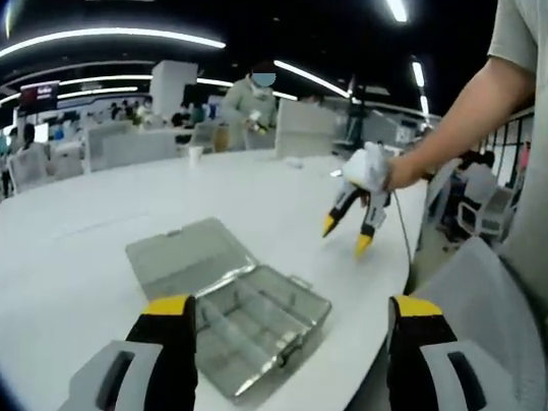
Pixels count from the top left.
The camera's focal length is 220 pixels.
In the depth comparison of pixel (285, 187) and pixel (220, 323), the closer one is pixel (220, 323).
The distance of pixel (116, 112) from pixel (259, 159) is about 425 centimetres.
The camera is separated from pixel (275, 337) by 23 centimetres.
